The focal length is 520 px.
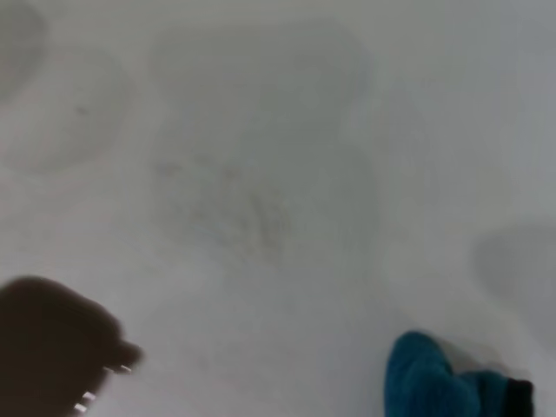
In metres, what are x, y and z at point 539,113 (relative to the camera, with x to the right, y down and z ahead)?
(0.122, -0.046, 0.255)

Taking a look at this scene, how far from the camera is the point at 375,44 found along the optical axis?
0.276m

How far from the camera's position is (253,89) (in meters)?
0.273

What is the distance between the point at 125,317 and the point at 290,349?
0.253ft

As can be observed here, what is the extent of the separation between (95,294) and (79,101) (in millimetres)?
101

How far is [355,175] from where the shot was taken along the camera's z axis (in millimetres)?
253

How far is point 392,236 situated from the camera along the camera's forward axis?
0.242 meters

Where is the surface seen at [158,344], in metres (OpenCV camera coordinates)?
(-0.056, 0.060, 0.237)

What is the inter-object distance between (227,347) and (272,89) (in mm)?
130

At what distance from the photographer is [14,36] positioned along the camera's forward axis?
29.4 cm

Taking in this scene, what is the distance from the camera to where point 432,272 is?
0.235 meters

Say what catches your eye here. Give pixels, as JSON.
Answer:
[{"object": "stains", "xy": [48, 348]}]

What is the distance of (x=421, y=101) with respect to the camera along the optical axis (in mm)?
263

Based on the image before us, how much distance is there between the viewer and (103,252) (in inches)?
9.91

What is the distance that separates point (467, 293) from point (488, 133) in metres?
0.079
